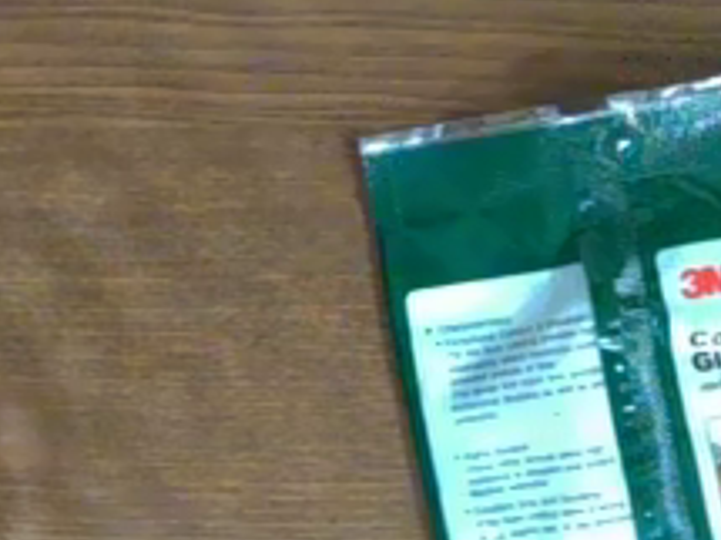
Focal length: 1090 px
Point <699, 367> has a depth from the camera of 294 mm.
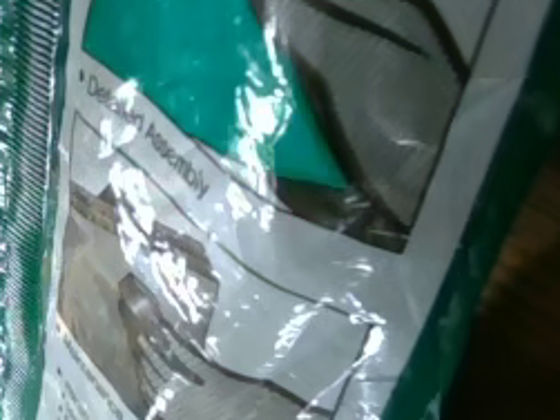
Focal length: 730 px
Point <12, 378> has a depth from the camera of 136 mm.
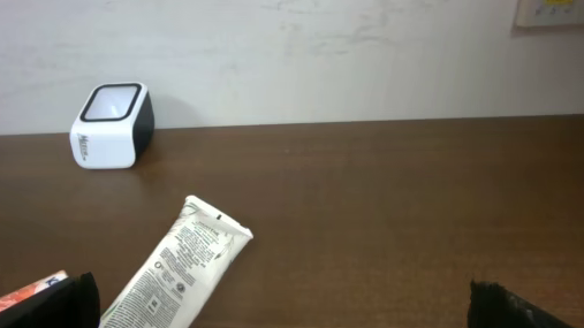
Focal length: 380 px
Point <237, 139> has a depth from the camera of 589 mm.
